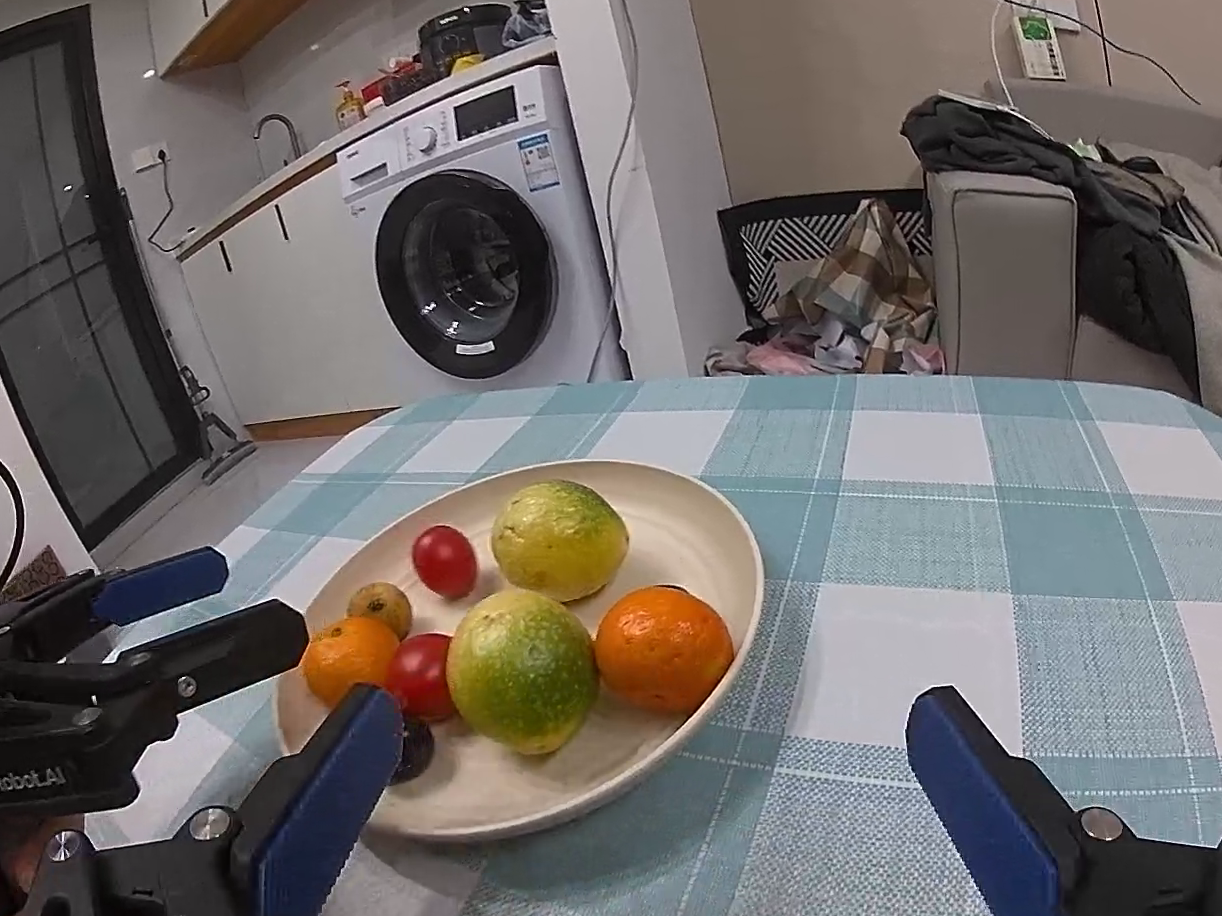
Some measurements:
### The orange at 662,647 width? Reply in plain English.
3.8 centimetres

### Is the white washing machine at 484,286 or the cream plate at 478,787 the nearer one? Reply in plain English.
The cream plate is nearer the lens.

